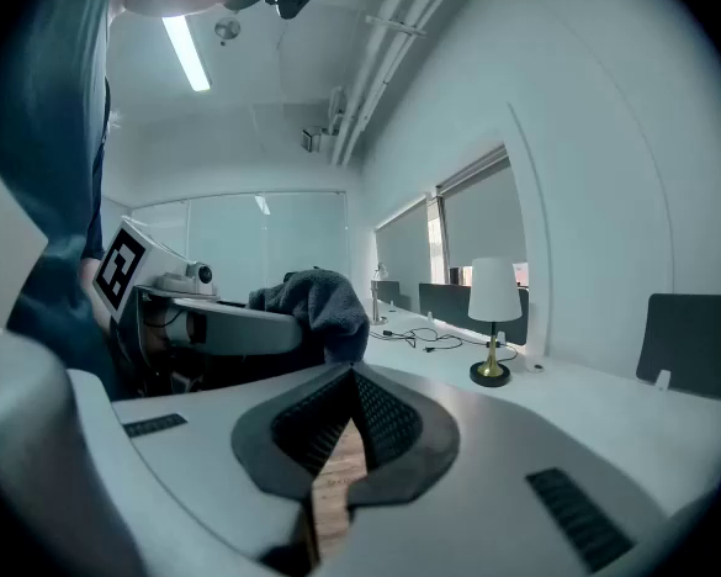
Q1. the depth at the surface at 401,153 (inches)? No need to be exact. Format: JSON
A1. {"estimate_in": 58}

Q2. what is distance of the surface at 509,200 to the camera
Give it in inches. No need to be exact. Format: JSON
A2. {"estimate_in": 32}

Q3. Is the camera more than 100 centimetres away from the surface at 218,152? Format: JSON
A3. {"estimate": true}

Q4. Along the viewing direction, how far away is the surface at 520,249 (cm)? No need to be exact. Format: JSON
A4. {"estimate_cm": 80}

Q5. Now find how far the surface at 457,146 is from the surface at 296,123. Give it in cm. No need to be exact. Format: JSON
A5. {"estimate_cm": 263}

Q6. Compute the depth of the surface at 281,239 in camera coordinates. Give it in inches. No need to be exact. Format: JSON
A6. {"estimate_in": 91}

